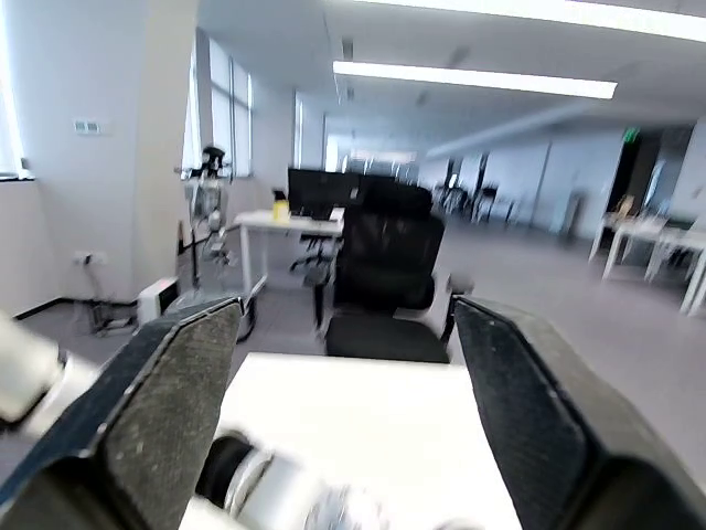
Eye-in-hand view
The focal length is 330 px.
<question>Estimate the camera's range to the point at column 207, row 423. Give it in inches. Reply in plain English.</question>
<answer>The camera sees the point at column 207, row 423 at a depth of 3.1in.</answer>
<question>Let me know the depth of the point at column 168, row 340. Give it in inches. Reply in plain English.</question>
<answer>The depth of the point at column 168, row 340 is 2.6in.</answer>
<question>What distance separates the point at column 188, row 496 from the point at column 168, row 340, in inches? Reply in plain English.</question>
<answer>The point at column 188, row 496 and the point at column 168, row 340 sit about 1.3in from each other.</answer>
